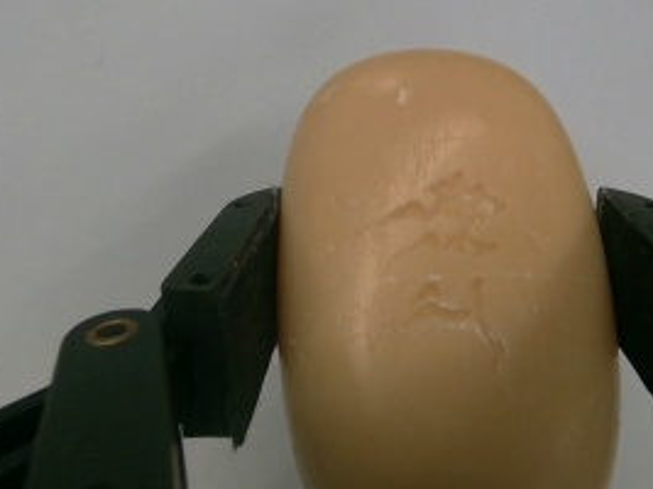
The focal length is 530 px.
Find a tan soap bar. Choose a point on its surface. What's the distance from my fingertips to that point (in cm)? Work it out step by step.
Where the fingertips would meet: at (429, 231), depth ≈ 11.4 cm
Tan soap bar: at (451, 348), depth ≈ 7.4 cm
Forward = object depth − fingertip depth = 7.4 − 11.4 = -4.0 cm
Right of the fingertips ≈ 0.0 cm
Down from the fingertips ≈ 1.4 cm
Straight-line distance = √(forward² + right² + down²) = √((-4.0)² + 0.0² + 1.4²) = 4.2 cm
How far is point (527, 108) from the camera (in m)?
0.093
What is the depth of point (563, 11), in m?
0.201
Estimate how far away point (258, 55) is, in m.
0.190
